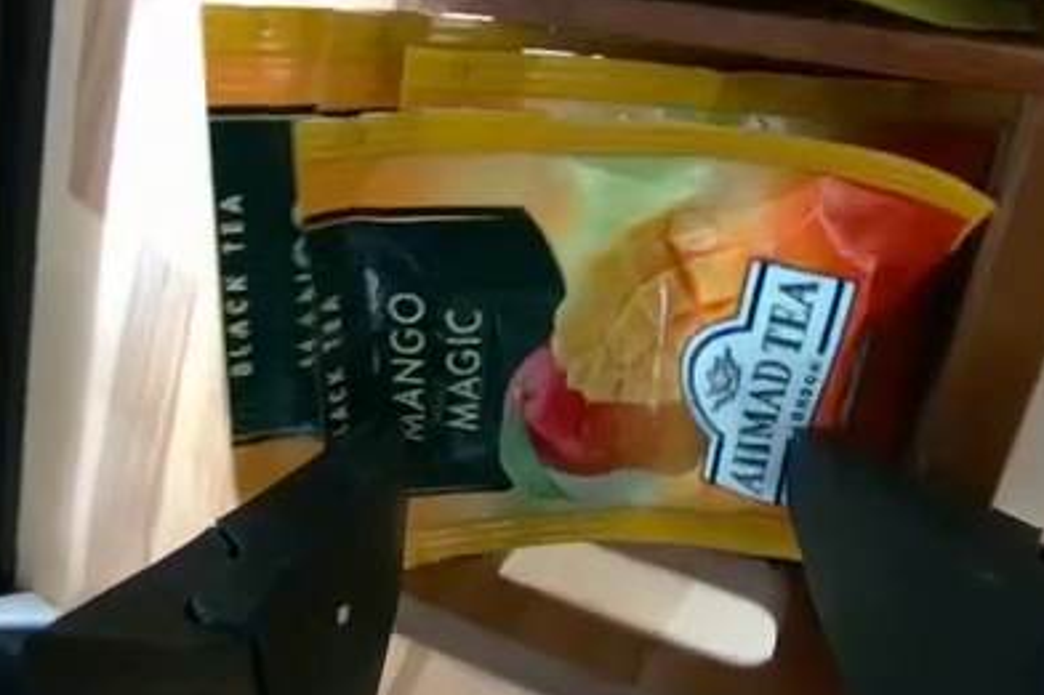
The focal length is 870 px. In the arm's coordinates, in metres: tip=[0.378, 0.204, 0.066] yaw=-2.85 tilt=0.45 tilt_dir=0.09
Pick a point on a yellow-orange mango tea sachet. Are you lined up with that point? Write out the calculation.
Yellow-orange mango tea sachet: pixel (603, 344)
Where the gripper would land: (611, 462)
Gap right in the picture ≈ 0.001 m
Gap up in the picture ≈ 0.017 m
Picture right, in the arm's axes = (cos(yaw), sin(yaw)) = (cos(-2.85), sin(-2.85)) = (-0.958, -0.287)
Picture up, in the arm's axes = (-sin(yaw), cos(yaw)) = (0.287, -0.958)
Move = gap right × picture right + gap up × picture up = 0.001 × (-0.958, -0.287) + 0.017 × (0.287, -0.958) = (0.004, -0.017) m
Goal = tip + move = (0.378, 0.204) + (0.004, -0.017) = (0.382, 0.187) m
Length of the move = √(0.004² + (-0.017)²) = 0.017 m
Lined up (within 0.02 m)? 0.017 < 0.02, so yes
